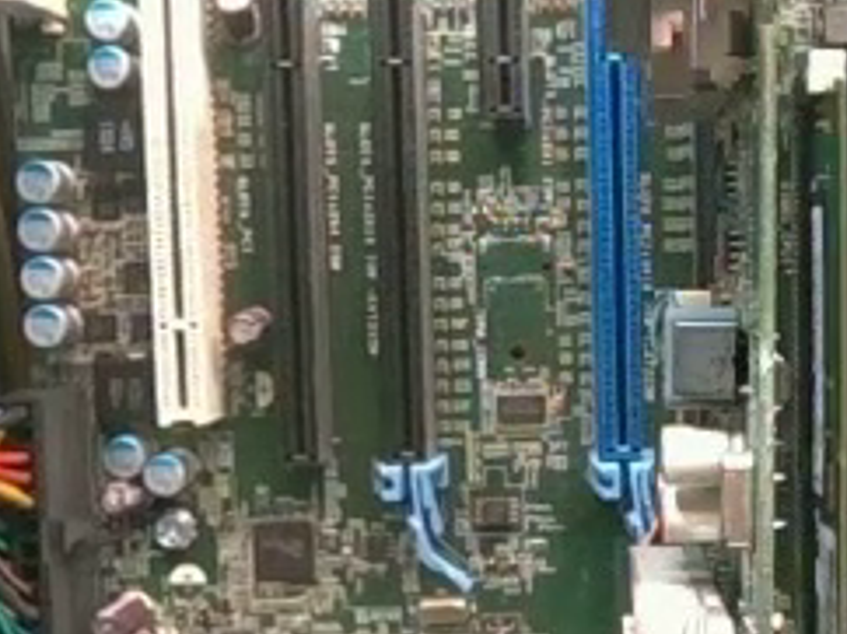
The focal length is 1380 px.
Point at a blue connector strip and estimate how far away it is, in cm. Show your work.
Pixel: (411, 485)
Edge pixels: (409, 460), (434, 576)
Size in the image = sqrt((434 - 409)^2 + (576 - 460)^2) = 119 px
Physical size: about 2.2 cm
Depth = focal length * physical size / size in the image = 1380 * 2.2 / 119 = 25.5 cm
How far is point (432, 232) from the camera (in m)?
0.268
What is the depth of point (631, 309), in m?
0.265
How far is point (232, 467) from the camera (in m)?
0.270
